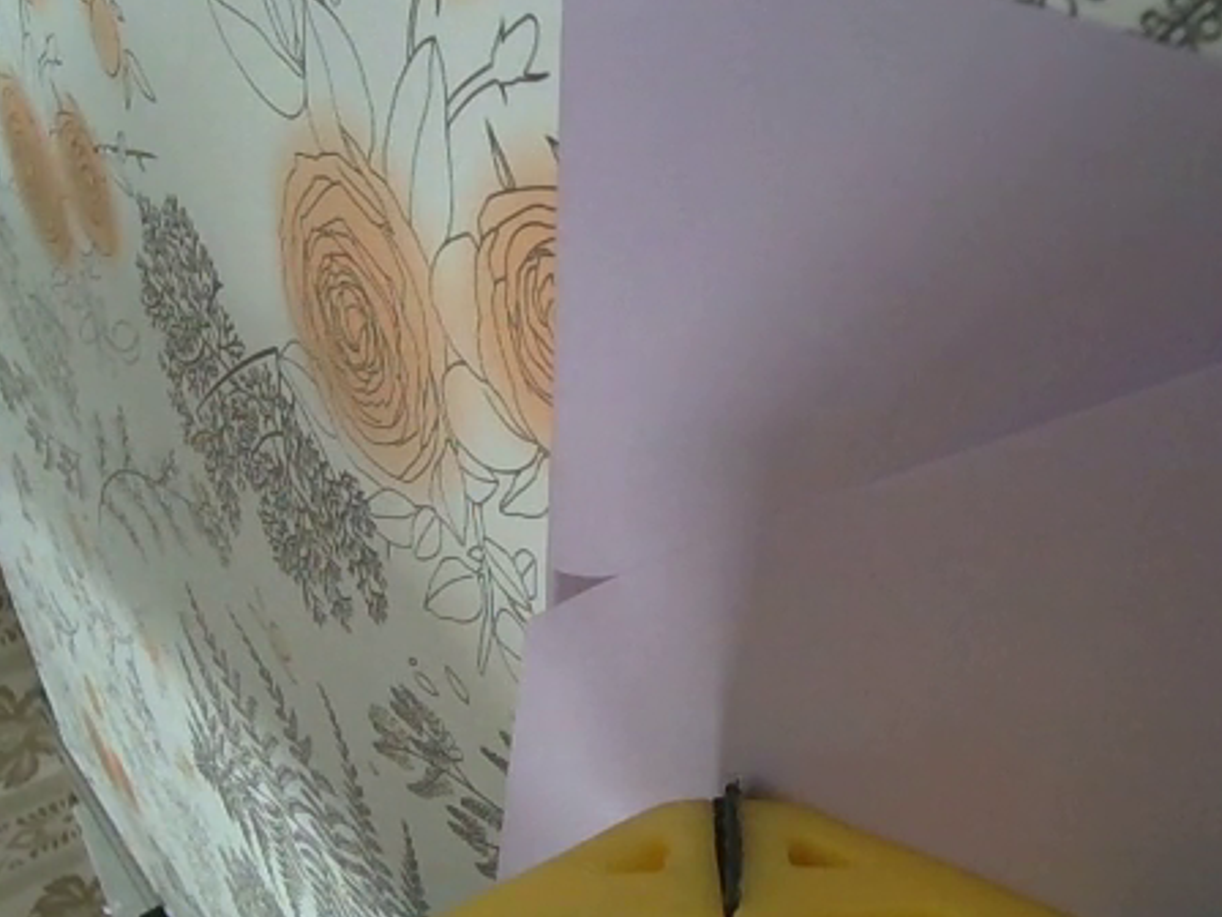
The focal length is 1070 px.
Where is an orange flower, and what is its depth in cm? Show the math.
Position in the image: (350, 255)
Edges: (331, 153), (397, 479)
Span in pixels = sqrt((397 - 331)**2 + (479 - 153)**2) = 333 px
Real span ~ 3.8 cm
Depth = focal length * real span / span in pixels = 1070 * 3.8 / 333 = 12.2 cm
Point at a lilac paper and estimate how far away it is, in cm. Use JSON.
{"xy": [890, 216], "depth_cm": 6.2}
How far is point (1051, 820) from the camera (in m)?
0.068
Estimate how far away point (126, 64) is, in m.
0.155
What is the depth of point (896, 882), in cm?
7.3
